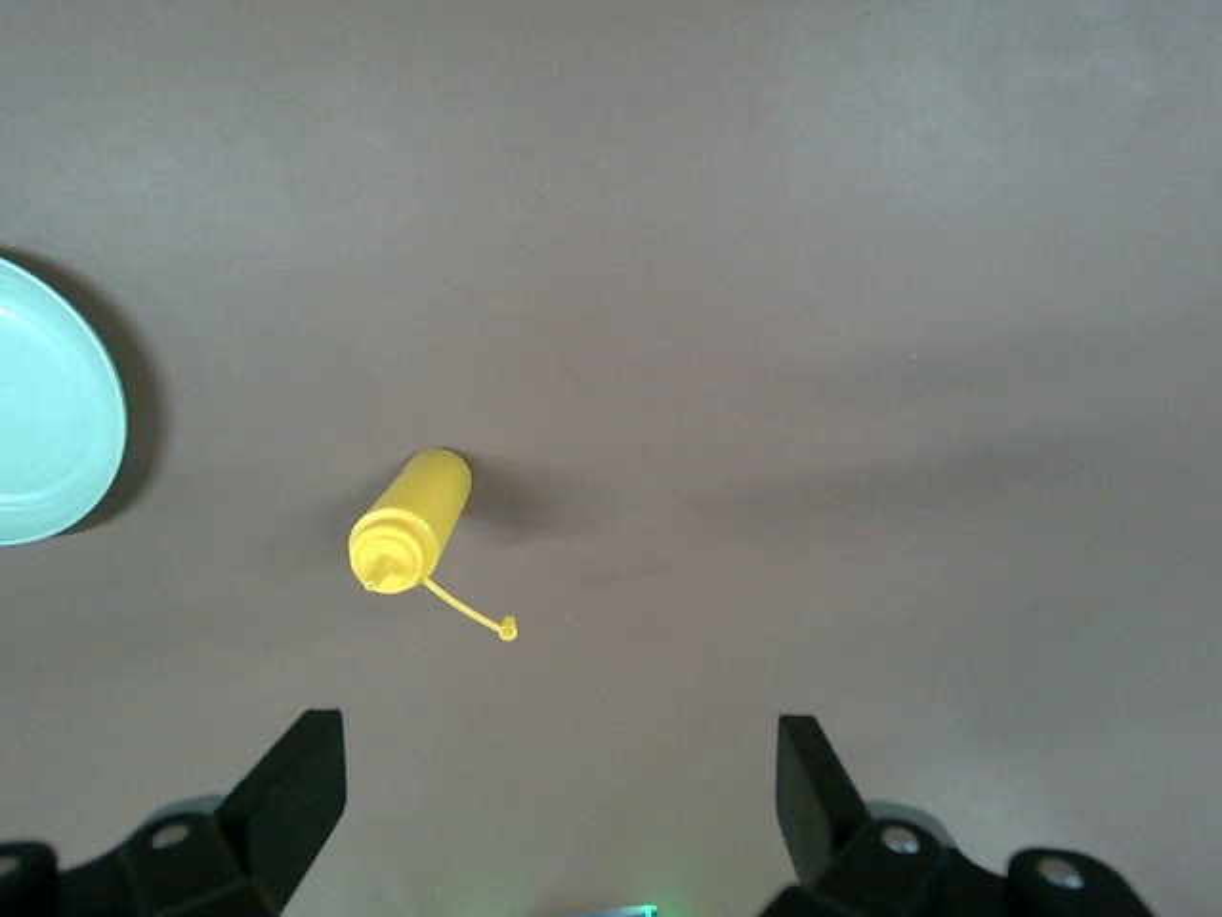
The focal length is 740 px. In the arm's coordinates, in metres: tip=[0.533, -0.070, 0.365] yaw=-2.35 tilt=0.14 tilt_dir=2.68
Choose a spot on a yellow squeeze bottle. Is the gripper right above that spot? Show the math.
Yellow squeeze bottle: pixel (396, 543)
Going straight down, the gripper lands at: (572, 417)
Error right in the image ≈ -0.093 m
Error up in the image ≈ -0.038 m
Image right, in the arm's axes = (cos(yaw), sin(yaw)) = (cos(-2.35), sin(-2.35)) = (-0.703, -0.711)
Image up, in the arm's axes = (-sin(yaw), cos(yaw)) = (0.711, -0.703)
Move = error right * image right + error up * image up = -0.093 * (-0.703, -0.711) + (-0.038) * (0.711, -0.703) = (0.038, 0.093) m
Target = tip + move = (0.533, -0.070) + (0.038, 0.093) = (0.571, 0.023) m
Length of the move = sqrt(0.038^2 + 0.093^2) = 0.100 m
Lined up (within 0.02 m)? 0.100 >= 0.02, so no
